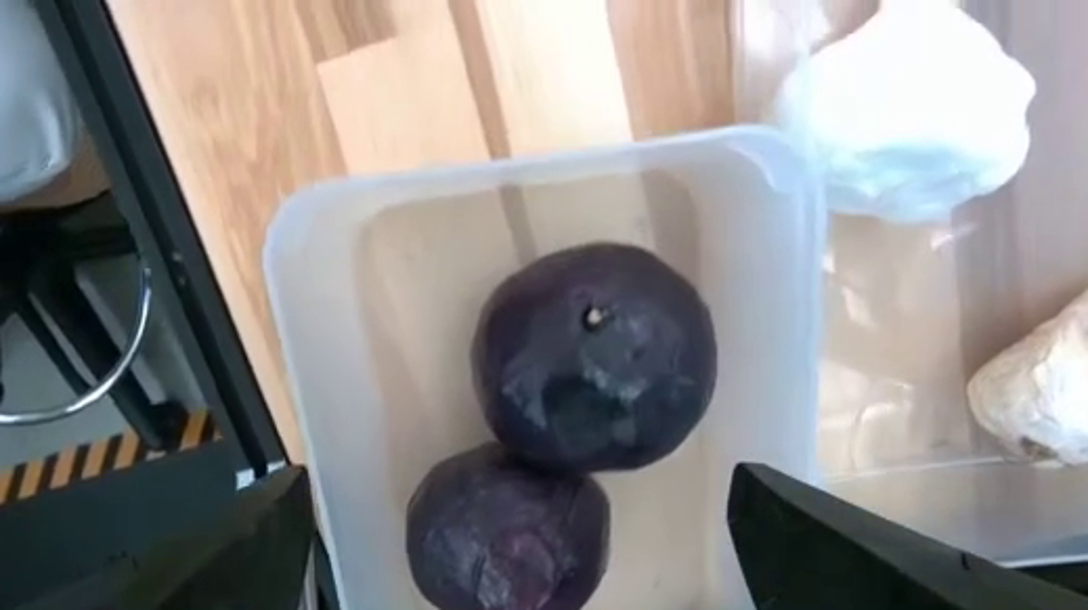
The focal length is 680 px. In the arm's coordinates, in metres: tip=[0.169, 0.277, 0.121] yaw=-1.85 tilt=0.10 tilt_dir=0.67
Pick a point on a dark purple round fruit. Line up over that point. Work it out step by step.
Dark purple round fruit: pixel (508, 520)
Spot straight below the gripper: (521, 368)
Offset right in the picture ≈ -0.002 m
Offset up in the picture ≈ -0.042 m
Picture right, in the arm's axes = (cos(yaw), sin(yaw)) = (cos(-1.85), sin(-1.85)) = (-0.276, -0.961)
Picture up, in the arm's axes = (-sin(yaw), cos(yaw)) = (0.961, -0.276)
Move = offset right × picture right + offset up × picture up = -0.002 × (-0.276, -0.961) + (-0.042) × (0.961, -0.276) = (-0.040, 0.014) m
New position = tip + move = (0.169, 0.277) + (-0.040, 0.014) = (0.129, 0.291) m
Distance to move = √((-0.040)² + 0.014²) = 0.042 m
Lined up before the move (within 0.02 m)? 0.042 ≥ 0.02, so no
